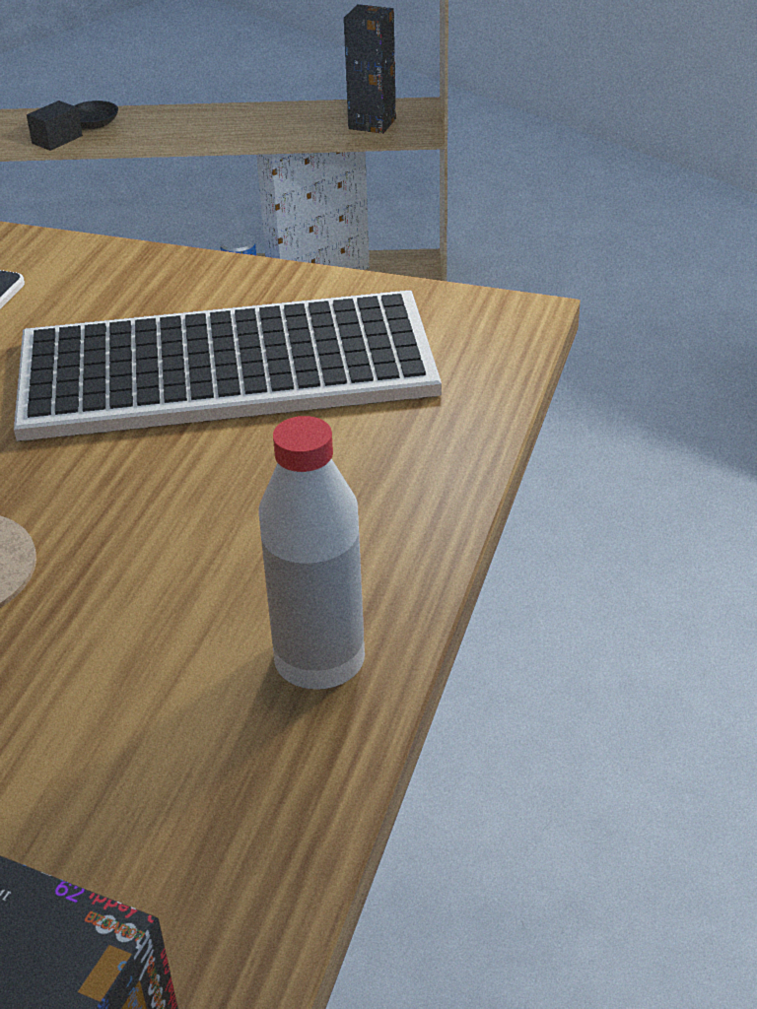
Of the two, the bottle at [311, 560] and the surface at [532, 487], the one nearest the camera is the bottle at [311, 560].
Measured from the camera, the keyboard at [222, 365] is 1.01 m away.
How much farther the surface at [291, 252] is than the surface at [673, 794] from the camera: 0.88 m.
